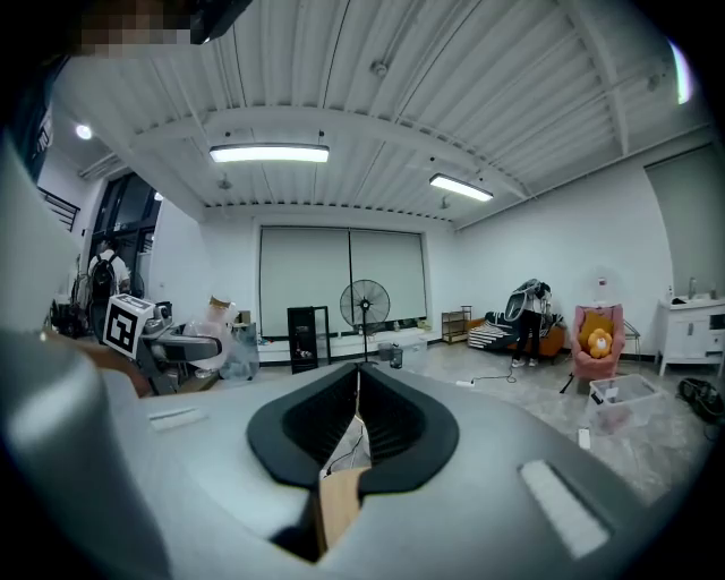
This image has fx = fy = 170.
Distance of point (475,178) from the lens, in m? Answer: 2.2 metres
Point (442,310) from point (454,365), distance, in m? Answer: 1.6 metres
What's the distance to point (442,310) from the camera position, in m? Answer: 3.7 metres
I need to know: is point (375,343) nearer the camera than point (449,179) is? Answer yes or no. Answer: no
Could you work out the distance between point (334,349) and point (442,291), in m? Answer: 2.7 metres
